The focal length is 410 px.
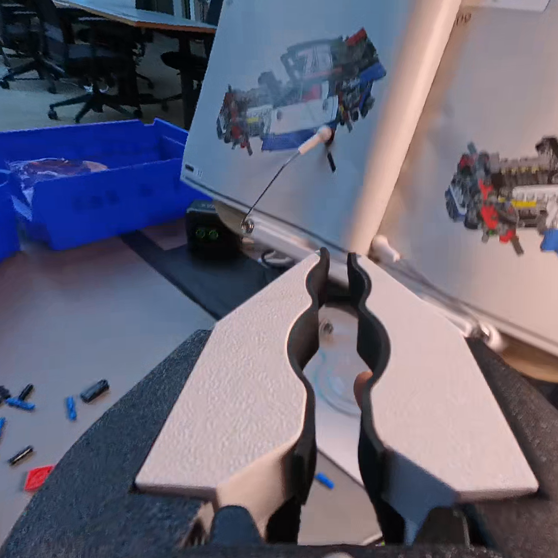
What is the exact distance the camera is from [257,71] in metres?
0.34

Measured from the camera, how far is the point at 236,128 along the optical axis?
350 mm

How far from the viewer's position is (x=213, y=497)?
0.209ft

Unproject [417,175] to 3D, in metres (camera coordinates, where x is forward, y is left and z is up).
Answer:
(0.253, -0.091, 0.065)

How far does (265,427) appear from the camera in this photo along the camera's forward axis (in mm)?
73

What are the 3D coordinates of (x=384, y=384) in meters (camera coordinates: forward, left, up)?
(0.079, -0.022, -0.021)

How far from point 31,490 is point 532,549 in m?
0.36

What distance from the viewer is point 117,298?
0.52 m

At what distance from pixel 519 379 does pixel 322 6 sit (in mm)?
313

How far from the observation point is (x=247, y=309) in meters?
0.10

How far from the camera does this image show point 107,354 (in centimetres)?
44.0

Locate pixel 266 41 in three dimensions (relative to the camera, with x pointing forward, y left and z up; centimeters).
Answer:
(33.6, 0.5, 18.6)

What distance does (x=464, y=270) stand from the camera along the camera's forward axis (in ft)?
0.76

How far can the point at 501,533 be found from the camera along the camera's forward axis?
52 mm
